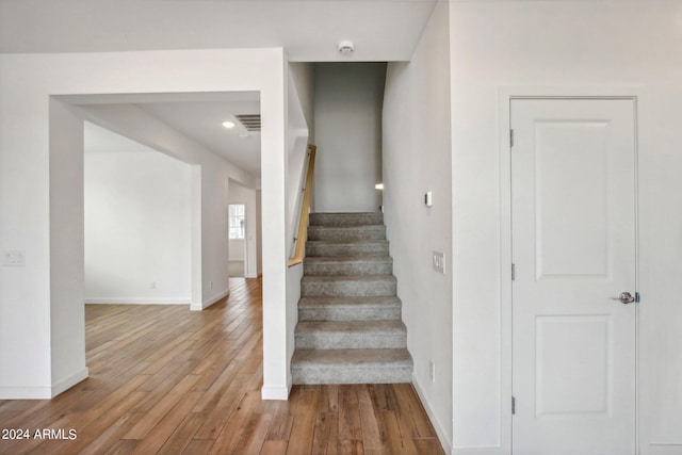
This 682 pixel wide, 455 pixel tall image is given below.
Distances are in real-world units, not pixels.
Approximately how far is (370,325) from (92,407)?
85.8 inches

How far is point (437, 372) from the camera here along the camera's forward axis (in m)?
1.96

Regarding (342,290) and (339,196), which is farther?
(339,196)

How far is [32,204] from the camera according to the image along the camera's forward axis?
240 centimetres

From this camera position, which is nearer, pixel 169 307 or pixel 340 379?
pixel 340 379

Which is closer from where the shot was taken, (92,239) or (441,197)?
(441,197)

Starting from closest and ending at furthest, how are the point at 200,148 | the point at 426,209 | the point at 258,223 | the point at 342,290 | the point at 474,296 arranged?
the point at 474,296, the point at 426,209, the point at 342,290, the point at 200,148, the point at 258,223

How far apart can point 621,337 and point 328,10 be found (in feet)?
8.22

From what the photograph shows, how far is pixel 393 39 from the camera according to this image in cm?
222

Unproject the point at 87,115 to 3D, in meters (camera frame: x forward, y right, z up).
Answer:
(2.76, -2.21, 0.98)

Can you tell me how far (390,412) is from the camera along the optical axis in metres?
2.14

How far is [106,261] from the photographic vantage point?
5570 millimetres

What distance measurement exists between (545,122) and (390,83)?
6.50 ft

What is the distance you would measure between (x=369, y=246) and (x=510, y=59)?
2.41 m

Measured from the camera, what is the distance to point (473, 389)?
5.60 ft

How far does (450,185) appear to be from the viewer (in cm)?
171

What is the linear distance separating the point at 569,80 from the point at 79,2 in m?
2.83

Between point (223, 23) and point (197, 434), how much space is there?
2.60m

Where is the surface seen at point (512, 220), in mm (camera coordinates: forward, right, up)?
(1723, 934, 41)

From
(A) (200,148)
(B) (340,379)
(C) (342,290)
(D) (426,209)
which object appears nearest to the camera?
(D) (426,209)

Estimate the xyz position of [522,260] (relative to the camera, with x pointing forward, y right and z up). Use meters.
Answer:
(1.72, 0.99, -0.18)

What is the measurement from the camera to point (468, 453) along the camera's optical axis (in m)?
1.69

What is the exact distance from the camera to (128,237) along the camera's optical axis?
5.59m
